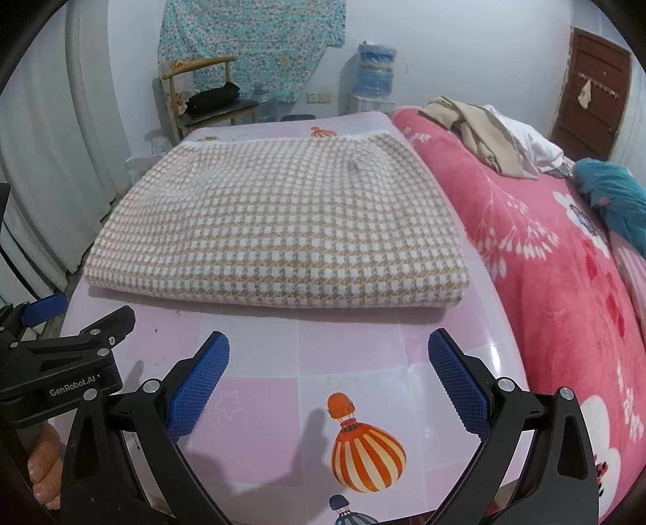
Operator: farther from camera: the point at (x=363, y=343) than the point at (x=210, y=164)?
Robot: No
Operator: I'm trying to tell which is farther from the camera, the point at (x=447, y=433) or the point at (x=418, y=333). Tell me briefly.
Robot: The point at (x=418, y=333) is the farther one.
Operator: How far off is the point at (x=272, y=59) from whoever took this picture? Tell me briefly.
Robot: I'd estimate 119.7 cm.
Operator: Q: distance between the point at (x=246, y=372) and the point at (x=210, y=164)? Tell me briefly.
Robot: The distance is about 28.0 cm.
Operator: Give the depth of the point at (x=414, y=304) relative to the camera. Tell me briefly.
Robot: Close to 20.7 cm.
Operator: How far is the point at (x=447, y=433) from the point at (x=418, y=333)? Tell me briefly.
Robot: Somewhere around 9.9 cm.
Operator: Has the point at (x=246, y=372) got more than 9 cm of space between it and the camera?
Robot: Yes
